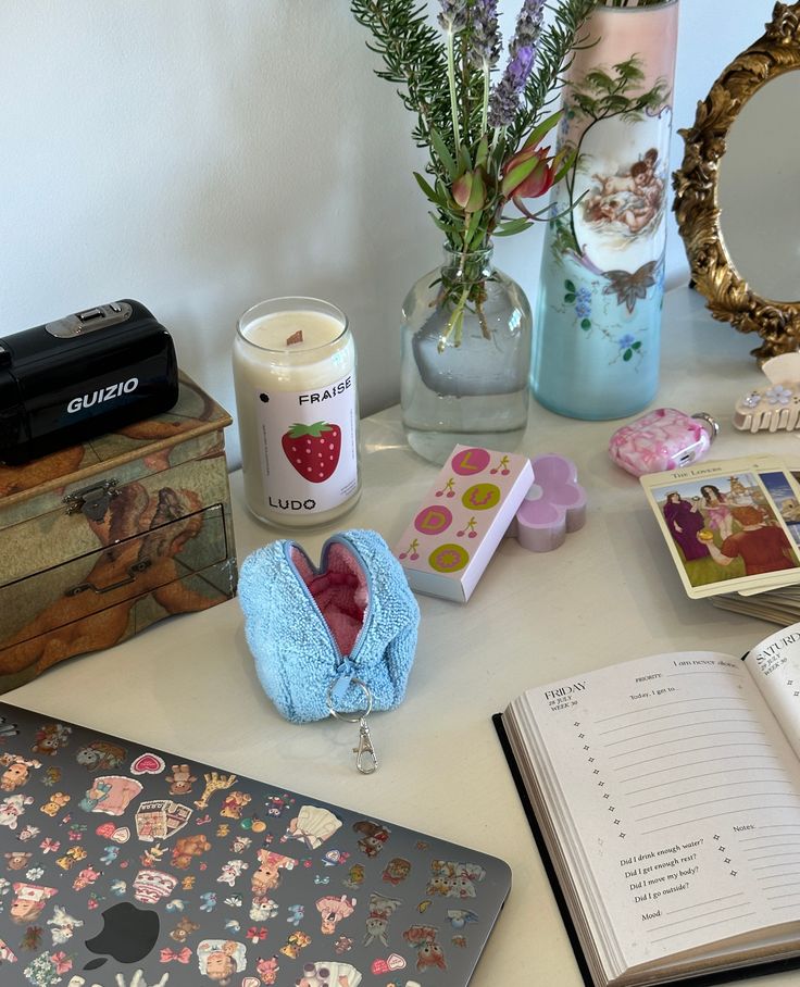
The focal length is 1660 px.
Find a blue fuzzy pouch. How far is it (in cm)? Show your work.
Location: (328, 624)
Endpoints: (289, 541), (374, 709)
Size in pixels = √((374 - 289)² + (709 - 541)²) = 188 px
Physical size ≈ 9.7 cm
Distance = focal length · physical size / size in pixels = 1660 · 9.7 / 188 = 85.6 cm
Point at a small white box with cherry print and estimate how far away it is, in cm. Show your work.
Location: (463, 521)
Endpoints: (419, 591), (505, 452)
Size in pixels = √((505 - 419)² + (591 - 452)²) = 163 px
Physical size ≈ 9.4 cm
Distance = focal length · physical size / size in pixels = 1660 · 9.4 / 163 = 95.7 cm
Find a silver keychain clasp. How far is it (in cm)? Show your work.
Location: (364, 735)
Endpoints: (337, 679), (371, 773)
Size in pixels = √((371 - 337)² + (773 - 679)²) = 100 px
Physical size ≈ 5.1 cm
Distance = focal length · physical size / size in pixels = 1660 · 5.1 / 100 = 84.7 cm
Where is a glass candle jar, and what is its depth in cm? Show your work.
Location: (297, 411)
Endpoints: (290, 298), (303, 526)
Size in pixels = √((303 - 290)² + (526 - 298)²) = 228 px
Physical size ≈ 13.0 cm
Distance = focal length · physical size / size in pixels = 1660 · 13.0 / 228 = 94.6 cm
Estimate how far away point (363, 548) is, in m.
0.873
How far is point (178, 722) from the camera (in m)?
0.874
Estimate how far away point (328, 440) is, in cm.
94.7
